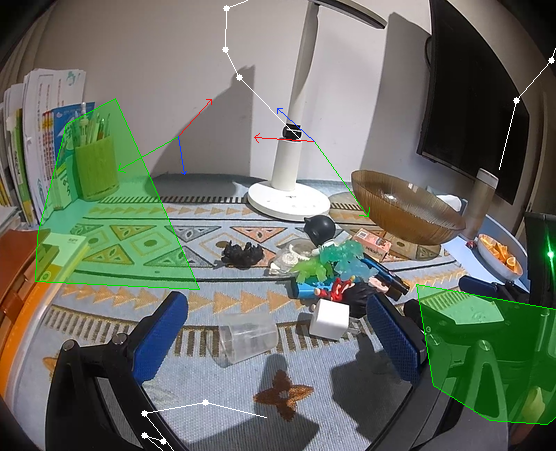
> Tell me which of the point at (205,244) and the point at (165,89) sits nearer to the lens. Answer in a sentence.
From the camera's viewpoint, the closer of the point at (205,244) and the point at (165,89) is the point at (205,244).
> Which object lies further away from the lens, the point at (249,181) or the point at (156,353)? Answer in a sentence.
Between the point at (249,181) and the point at (156,353), the greater distance from the camera belongs to the point at (249,181).
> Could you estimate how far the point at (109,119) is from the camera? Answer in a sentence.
In this image, the depth of the point at (109,119) is roughly 32.3 centimetres.
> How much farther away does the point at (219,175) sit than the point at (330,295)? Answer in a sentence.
Compared with the point at (330,295), the point at (219,175) is farther from the lens by 26.1 centimetres.
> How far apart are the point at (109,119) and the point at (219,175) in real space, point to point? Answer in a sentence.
Going straight from the point at (109,119) to the point at (219,175) covers 31.1 centimetres.
